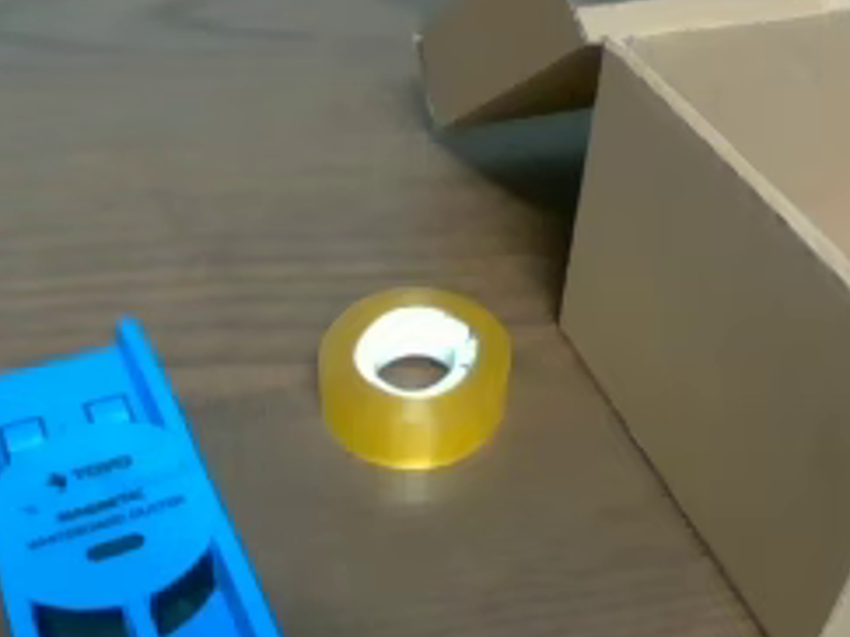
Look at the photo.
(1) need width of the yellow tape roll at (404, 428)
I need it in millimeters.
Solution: 52
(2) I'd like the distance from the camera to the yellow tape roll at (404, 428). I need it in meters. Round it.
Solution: 0.31
